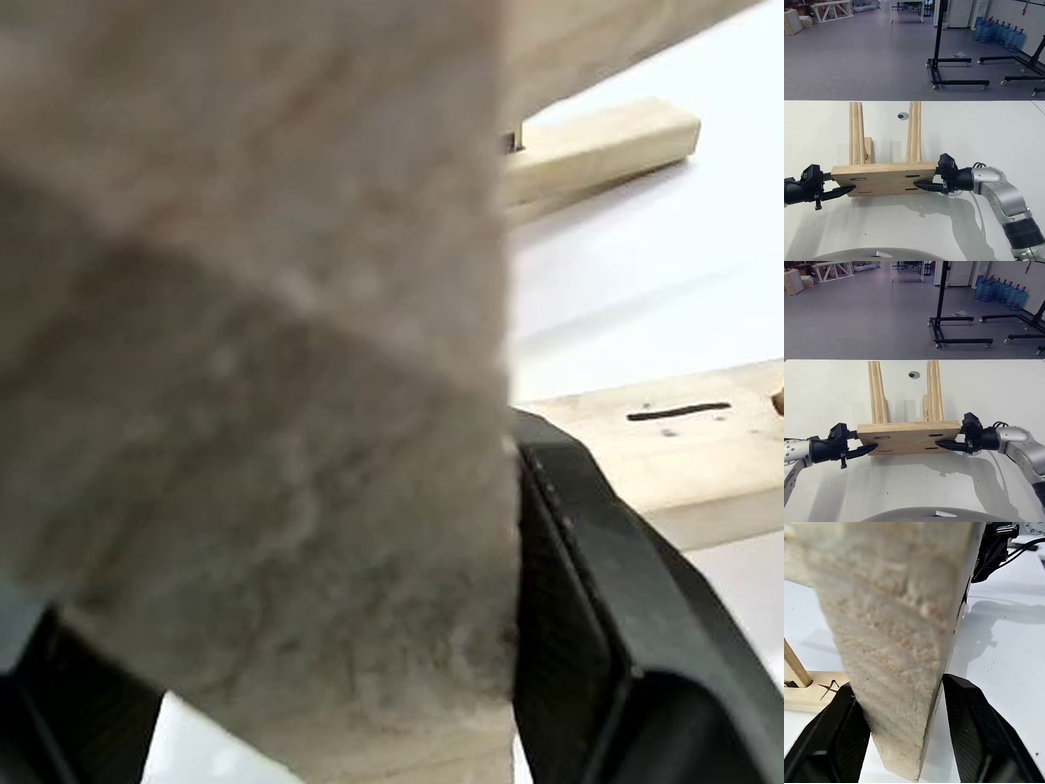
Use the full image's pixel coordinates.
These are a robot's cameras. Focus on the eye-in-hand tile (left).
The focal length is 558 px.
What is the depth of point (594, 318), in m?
0.20
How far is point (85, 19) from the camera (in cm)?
4.0
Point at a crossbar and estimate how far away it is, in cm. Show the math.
Position in the image: (705, 443)
Edges: (700, 376), (728, 541)
Size in the image = √((728 − 700)² + (541 − 376)²) = 167 px
True size ≈ 4.4 cm
Depth = focal length × true size ÷ size in the image = 558 × 4.4 ÷ 167 = 14.7 cm
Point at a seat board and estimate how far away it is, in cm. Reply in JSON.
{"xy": [227, 341], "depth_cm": 4.6}
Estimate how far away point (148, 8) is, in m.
0.04
